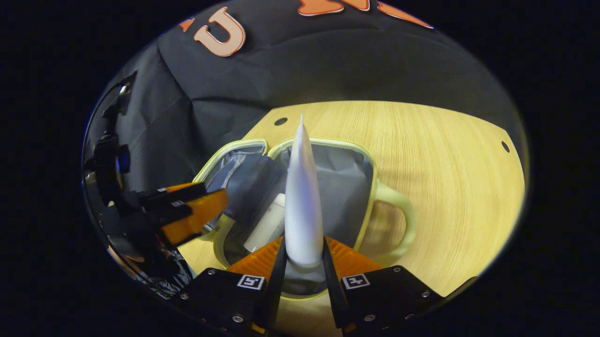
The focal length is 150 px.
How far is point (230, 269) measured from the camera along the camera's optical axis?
0.08 metres

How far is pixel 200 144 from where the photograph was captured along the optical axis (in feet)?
2.42

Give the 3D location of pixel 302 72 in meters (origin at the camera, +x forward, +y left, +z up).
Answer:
(0.381, -0.005, 0.362)

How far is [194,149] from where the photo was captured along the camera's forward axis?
69.1 cm

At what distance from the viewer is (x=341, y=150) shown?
0.879 feet

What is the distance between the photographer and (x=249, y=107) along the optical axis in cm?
60.2

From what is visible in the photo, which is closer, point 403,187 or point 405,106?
point 403,187

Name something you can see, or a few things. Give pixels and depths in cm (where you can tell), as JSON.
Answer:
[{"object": "curved handle", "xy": [409, 220]}, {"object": "smooth white squeeze tube", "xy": [303, 197], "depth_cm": 11.1}]

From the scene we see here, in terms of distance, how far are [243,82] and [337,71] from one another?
14.25 inches

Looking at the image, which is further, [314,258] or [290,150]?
[290,150]

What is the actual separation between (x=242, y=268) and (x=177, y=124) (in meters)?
0.82

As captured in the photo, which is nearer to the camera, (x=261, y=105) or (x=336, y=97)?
(x=336, y=97)

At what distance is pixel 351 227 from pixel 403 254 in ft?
0.36

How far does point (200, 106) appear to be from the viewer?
0.57 m

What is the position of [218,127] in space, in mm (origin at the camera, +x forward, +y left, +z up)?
(693, 443, 274)

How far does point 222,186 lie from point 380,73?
56.7cm

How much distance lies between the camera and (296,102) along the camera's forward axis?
536 millimetres

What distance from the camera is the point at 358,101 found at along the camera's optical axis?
444 millimetres
